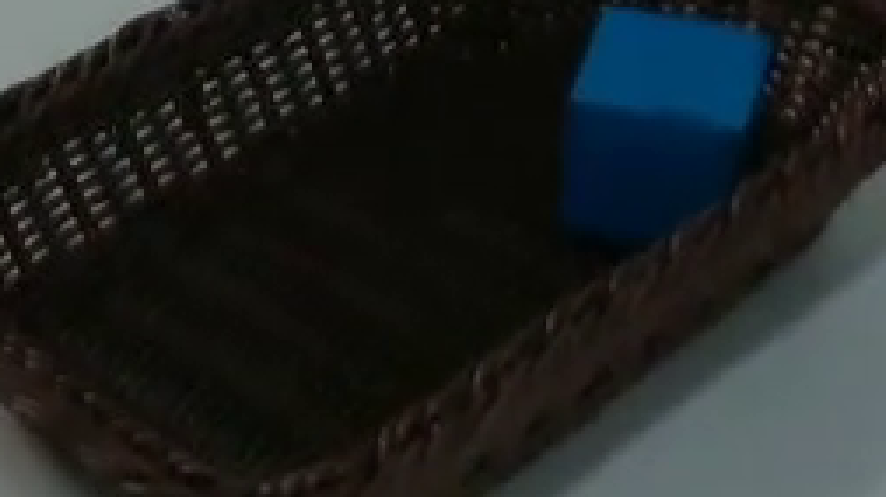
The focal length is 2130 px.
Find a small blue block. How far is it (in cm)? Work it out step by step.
Location: (667, 85)
Endpoints: (570, 107), (746, 153)
Apparent size = √((746 - 570)² + (153 - 107)²) = 182 px
Physical size ≈ 5.2 cm
Distance = focal length · physical size / apparent size = 2130 · 5.2 / 182 = 60.9 cm
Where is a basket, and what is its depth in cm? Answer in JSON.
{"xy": [246, 253], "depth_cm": 66.6}
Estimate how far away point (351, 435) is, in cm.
60.1
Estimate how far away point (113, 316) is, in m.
0.65
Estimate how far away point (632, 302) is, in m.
0.56
